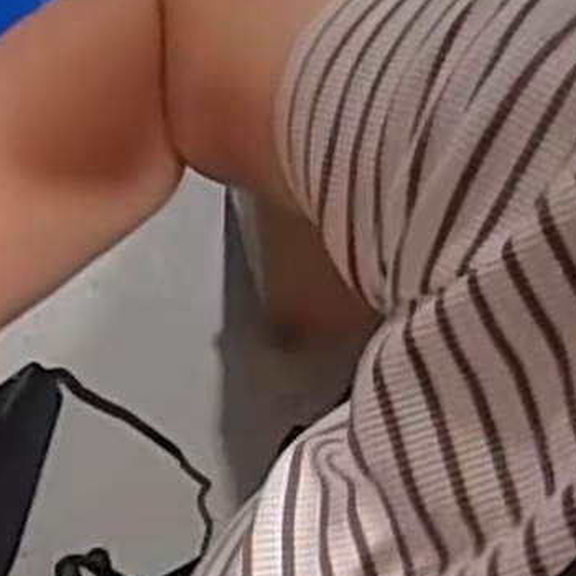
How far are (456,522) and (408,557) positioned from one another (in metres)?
0.02

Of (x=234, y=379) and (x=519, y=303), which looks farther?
(x=234, y=379)

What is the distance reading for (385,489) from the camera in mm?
293

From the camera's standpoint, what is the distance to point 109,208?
16.38 inches

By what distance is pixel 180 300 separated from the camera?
132.7cm

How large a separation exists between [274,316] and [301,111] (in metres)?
0.97

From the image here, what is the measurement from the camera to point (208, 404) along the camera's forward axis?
1.41 meters

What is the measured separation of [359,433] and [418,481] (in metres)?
0.02

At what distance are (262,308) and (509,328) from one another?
3.406ft

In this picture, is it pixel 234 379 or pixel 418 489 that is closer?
pixel 418 489

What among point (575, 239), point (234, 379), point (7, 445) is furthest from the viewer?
point (234, 379)

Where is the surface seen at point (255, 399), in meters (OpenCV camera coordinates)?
(-0.033, 0.116, 1.335)

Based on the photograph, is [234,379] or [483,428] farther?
[234,379]

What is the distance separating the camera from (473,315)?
0.28 metres

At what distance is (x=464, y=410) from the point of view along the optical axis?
0.28m

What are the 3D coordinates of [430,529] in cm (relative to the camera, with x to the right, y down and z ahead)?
(3.2, 5.4, 28.6)

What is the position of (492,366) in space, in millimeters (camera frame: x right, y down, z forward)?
(45, 17, 275)

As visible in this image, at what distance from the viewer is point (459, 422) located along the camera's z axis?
280 mm

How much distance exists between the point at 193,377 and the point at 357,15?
41.72 inches

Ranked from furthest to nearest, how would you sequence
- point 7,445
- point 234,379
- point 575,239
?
point 234,379 → point 7,445 → point 575,239

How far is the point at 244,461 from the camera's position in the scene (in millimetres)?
1328

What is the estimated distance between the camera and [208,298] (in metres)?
1.34

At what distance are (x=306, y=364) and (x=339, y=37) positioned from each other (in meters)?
1.01
